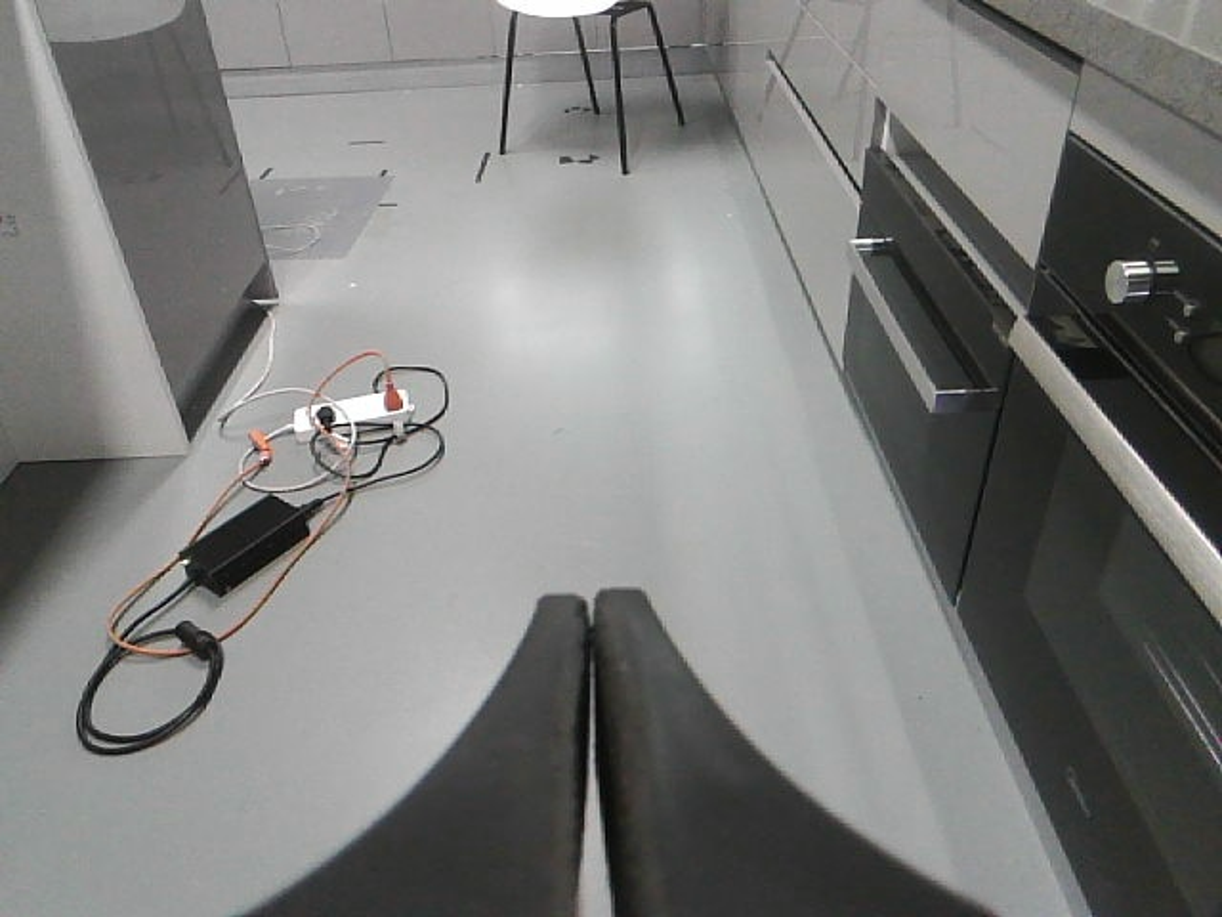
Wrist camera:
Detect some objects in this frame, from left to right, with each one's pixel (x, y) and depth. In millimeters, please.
1. black power adapter: [226, 556], 1426 mm
2. white power strip: [363, 409], 1785 mm
3. black cable: [380, 436], 1757 mm
4. black oven: [927, 358], 1152 mm
5. black oven: [1091, 608], 862 mm

